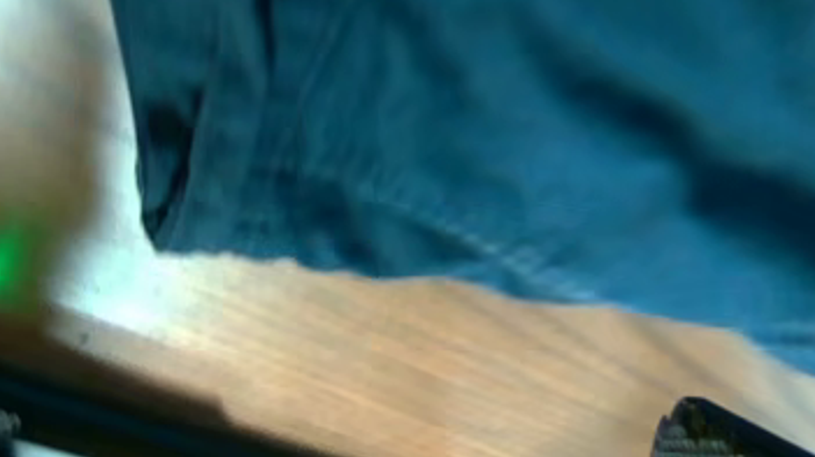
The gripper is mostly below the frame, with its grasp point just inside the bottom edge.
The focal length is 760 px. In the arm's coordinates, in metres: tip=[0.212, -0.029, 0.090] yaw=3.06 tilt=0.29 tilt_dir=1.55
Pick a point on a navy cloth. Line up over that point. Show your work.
Navy cloth: pixel (579, 19)
Spot straight below the gripper: (292, 14)
Error right in the image ≈ 0.065 m
Error up in the image ≈ 0.000 m
Image right, in the arm's axes = (cos(yaw), sin(yaw)) = (cos(3.06), sin(3.06)) = (-0.997, 0.082)
Image up, in the arm's axes = (-sin(yaw), cos(yaw)) = (-0.082, -0.997)
Move = error right × image right + error up × image up = 0.065 × (-0.997, 0.082) + 0.000 × (-0.082, -0.997) = (-0.065, 0.005) m
Goal = tip + move = (0.212, -0.029) + (-0.065, 0.005) = (0.147, -0.024) m
Length of the move = √((-0.065)² + 0.005²) = 0.065 m
Lined up before moving (within 0.02 m)? 0.065 ≥ 0.02, so no
